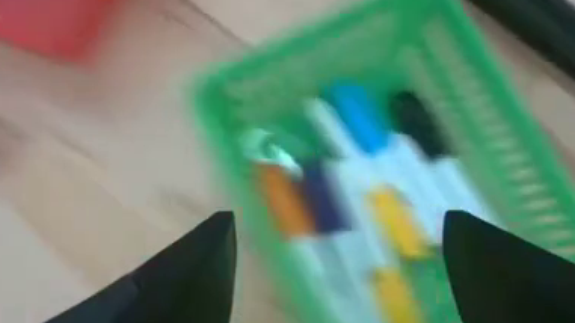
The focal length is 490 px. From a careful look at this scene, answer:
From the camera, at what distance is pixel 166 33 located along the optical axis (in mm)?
241

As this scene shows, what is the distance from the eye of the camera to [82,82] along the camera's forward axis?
23.4 centimetres

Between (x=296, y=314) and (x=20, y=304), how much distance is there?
121 millimetres

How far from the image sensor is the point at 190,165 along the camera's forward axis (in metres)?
0.231

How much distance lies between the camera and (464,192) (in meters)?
0.225

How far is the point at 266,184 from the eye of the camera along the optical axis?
221 mm

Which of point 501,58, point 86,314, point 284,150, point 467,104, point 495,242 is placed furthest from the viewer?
point 501,58

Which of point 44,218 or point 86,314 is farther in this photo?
point 44,218

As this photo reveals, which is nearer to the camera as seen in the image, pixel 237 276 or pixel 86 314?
pixel 86 314

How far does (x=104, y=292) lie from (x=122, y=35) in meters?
0.195

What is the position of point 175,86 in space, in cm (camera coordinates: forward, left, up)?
(23.7, 5.4, 3.6)

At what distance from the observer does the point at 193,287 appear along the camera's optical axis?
76 millimetres

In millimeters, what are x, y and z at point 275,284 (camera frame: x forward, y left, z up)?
(225, 5, -56)

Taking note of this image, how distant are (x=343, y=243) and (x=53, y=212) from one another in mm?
132

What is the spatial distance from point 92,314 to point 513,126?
17.5cm

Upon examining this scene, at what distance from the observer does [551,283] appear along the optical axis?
7.1 centimetres

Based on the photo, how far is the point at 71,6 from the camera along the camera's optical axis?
0.778 ft

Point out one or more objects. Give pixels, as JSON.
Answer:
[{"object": "green mesh basket", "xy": [495, 148]}]
